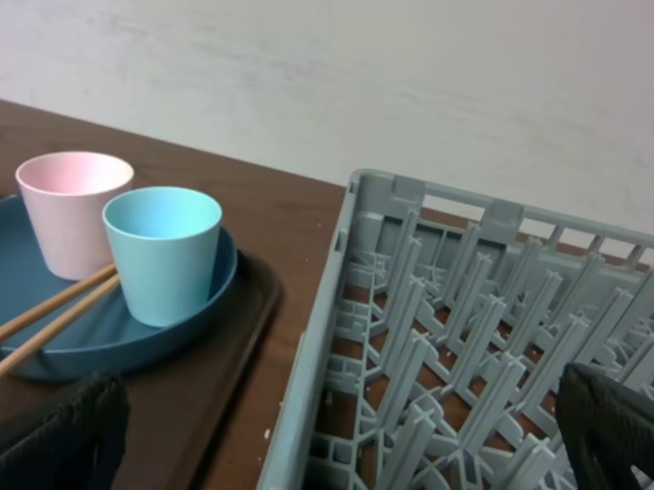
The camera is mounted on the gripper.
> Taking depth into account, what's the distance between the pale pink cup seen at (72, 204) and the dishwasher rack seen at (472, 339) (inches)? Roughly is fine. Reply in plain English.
11 inches or so.
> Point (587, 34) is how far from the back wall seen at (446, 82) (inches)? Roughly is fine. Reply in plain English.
Somewhere around 6 inches.
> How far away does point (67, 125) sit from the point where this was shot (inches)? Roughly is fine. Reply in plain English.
It's 24 inches away.
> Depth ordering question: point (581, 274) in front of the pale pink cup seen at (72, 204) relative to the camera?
no
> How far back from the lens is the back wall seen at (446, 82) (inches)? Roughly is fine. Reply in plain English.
Around 21 inches.
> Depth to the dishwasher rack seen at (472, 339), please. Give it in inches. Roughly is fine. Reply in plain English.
I'd say 12 inches.
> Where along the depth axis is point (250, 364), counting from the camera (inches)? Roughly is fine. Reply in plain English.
Somewhere near 12 inches.
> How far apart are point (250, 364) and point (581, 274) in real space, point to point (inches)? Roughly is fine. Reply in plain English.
Around 12 inches, point to point.
